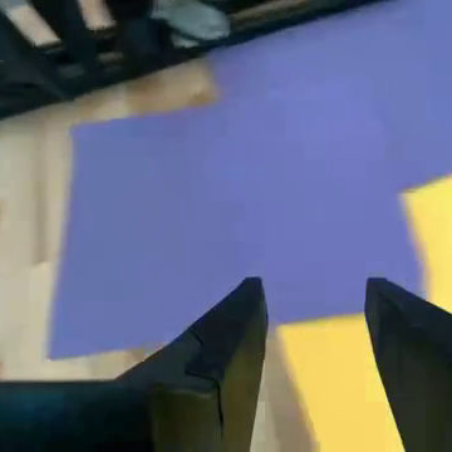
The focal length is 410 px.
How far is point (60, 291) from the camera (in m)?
0.350
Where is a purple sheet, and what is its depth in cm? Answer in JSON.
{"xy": [230, 190], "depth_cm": 37.2}
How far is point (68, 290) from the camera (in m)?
0.349
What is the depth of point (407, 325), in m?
0.079
